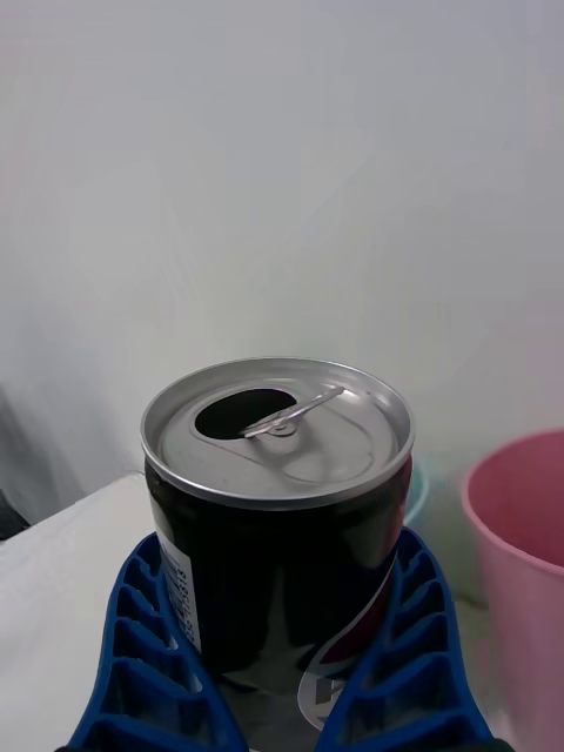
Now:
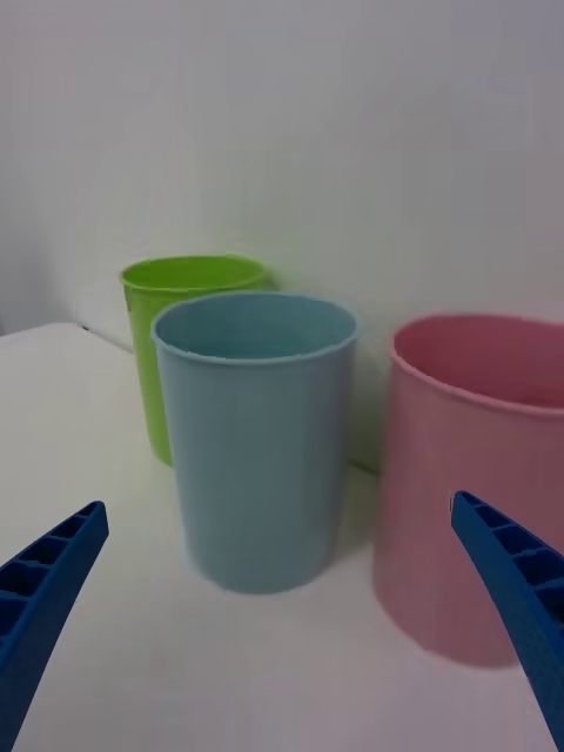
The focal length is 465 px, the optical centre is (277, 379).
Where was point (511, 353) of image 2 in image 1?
out of view
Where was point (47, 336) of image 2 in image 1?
[115, 493]
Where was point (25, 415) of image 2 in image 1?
[103, 592]
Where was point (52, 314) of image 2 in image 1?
[117, 467]
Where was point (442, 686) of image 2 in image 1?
out of view
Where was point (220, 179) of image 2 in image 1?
[249, 331]
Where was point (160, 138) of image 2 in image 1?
[187, 303]
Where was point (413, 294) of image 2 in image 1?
[469, 415]
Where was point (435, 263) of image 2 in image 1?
[484, 383]
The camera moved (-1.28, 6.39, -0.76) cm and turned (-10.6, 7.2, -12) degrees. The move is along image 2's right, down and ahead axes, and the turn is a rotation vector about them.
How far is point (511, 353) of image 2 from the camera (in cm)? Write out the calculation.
In image 1: out of view, so can't triangulate
Depth ≈ 36.4 cm
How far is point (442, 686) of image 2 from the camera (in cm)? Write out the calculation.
In image 1: out of view, so can't triangulate
Depth ≈ 32.3 cm
